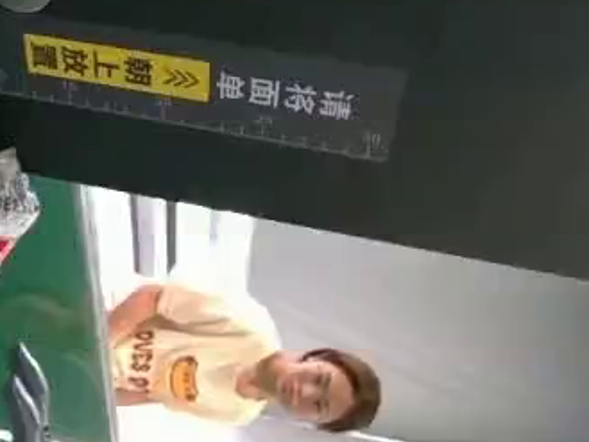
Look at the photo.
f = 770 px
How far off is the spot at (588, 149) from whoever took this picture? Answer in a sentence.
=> It's about 333 millimeters away.
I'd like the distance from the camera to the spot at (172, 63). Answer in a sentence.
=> The depth is 332 millimeters.
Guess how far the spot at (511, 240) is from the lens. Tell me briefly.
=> Estimated at 368 millimeters.
